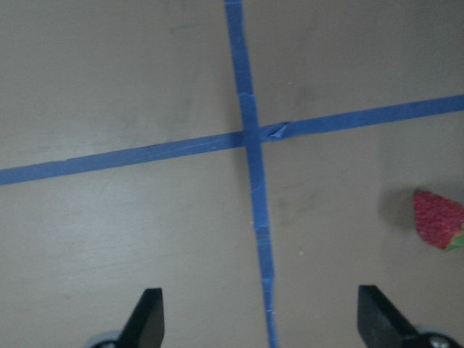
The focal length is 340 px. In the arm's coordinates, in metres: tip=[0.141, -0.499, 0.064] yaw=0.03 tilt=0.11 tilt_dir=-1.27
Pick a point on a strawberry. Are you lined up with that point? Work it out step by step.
Strawberry: pixel (438, 215)
Where the gripper would land: (248, 238)
Error right in the picture ≈ 0.116 m
Error up in the picture ≈ 0.020 m
Picture right, in the arm's axes = (cos(yaw), sin(yaw)) = (cos(0.03), sin(0.03)) = (1.000, 0.030)
Picture up, in the arm's axes = (-sin(yaw), cos(yaw)) = (-0.030, 1.000)
Move = error right × picture right + error up × picture up = 0.116 × (1.000, 0.030) + 0.020 × (-0.030, 1.000) = (0.115, 0.023) m
Target = tip + move = (0.141, -0.499) + (0.115, 0.023) = (0.256, -0.476) m
Distance to move = √(0.115² + 0.023²) = 0.117 m
Lined up (within 0.02 m)? 0.117 ≥ 0.02, so no
